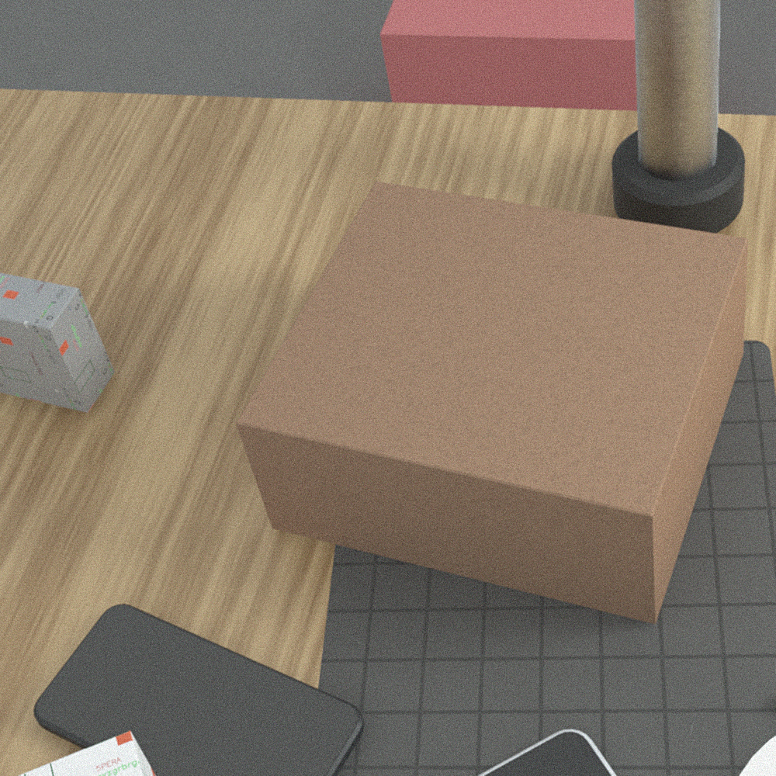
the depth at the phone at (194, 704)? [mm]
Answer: 671
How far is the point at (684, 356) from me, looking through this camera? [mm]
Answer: 665
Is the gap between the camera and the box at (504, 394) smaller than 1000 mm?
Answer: yes
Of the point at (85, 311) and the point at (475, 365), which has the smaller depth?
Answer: point at (475, 365)
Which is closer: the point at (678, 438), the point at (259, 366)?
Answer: point at (678, 438)
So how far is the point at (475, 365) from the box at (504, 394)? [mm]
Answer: 23
